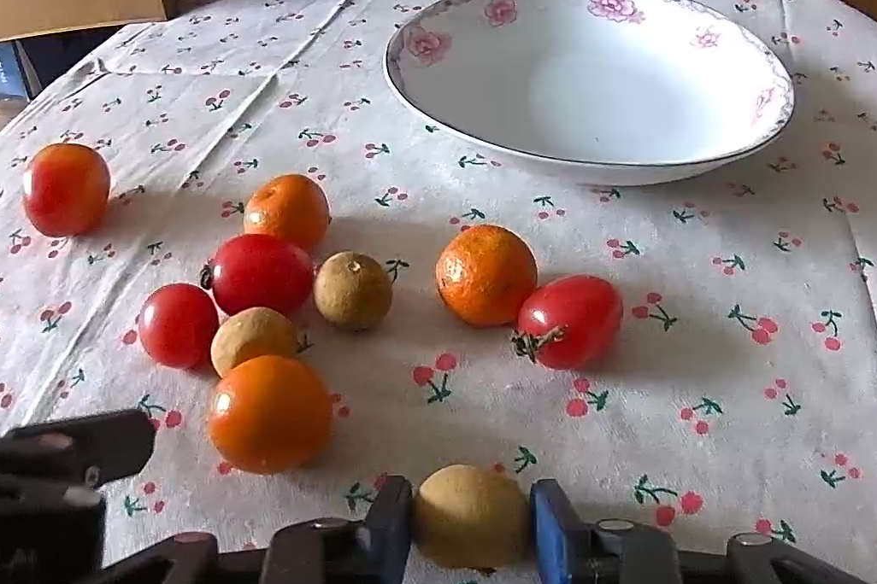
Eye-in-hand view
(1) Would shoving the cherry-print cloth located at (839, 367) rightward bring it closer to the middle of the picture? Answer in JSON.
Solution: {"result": "no"}
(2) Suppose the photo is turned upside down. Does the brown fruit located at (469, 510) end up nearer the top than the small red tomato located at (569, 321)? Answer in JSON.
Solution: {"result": "yes"}
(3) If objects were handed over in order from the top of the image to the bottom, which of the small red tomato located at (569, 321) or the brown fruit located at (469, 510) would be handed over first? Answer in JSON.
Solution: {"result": "the small red tomato"}
